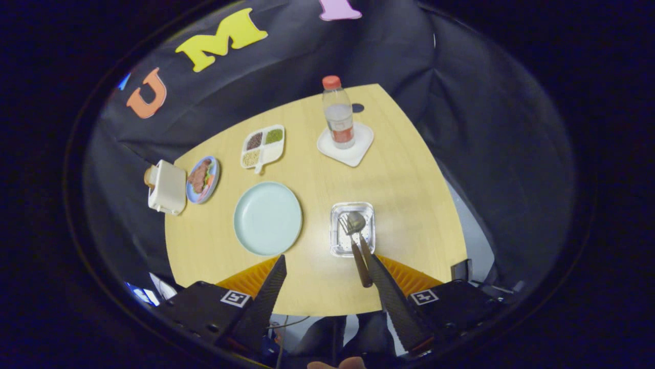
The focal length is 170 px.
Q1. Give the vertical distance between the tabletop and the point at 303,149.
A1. The point at 303,149 is 0.00 m above the tabletop.

